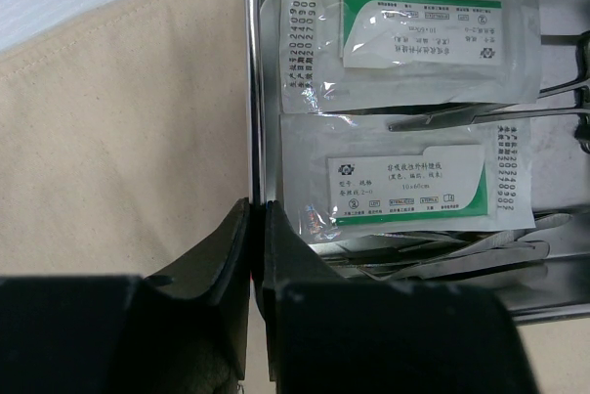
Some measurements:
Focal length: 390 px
tool tip to the cloth at 106,124, distance please
I need it in centimeters. Format: JSON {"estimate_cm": 7.3}
The packet at 360,179, left or right of the fingertips, and how much in centimeters? Format: JSON Count right as positive. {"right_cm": 4.3}
Please report the distance between the lens and the packet at 360,179. I need it in centimeters. Format: JSON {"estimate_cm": 17.2}
